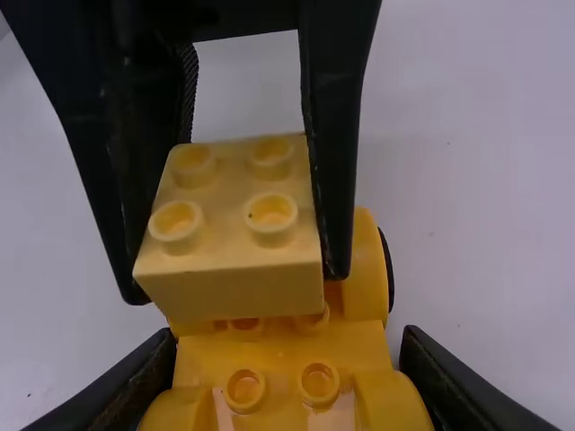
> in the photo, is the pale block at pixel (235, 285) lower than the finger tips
no
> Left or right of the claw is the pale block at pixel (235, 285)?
left
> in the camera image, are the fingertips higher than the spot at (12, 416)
yes
